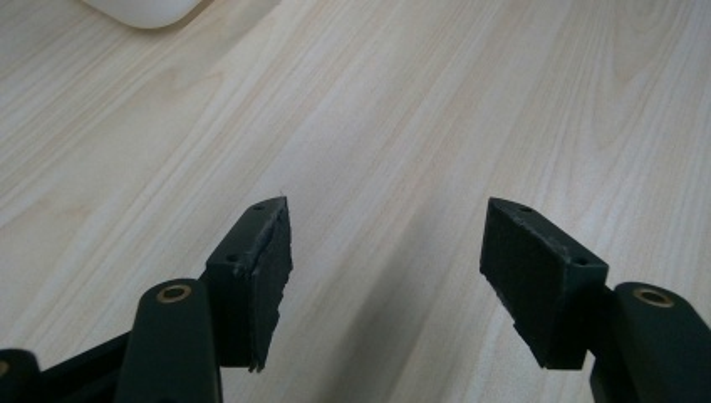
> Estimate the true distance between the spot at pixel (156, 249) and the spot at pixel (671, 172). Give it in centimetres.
about 21.5 centimetres
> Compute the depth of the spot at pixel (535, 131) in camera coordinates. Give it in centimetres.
about 16.3 centimetres
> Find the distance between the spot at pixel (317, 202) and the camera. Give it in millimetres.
about 147 millimetres
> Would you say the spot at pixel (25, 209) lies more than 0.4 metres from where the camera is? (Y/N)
N
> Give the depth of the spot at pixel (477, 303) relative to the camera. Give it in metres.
about 0.133 metres
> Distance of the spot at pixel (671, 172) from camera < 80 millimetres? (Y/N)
N
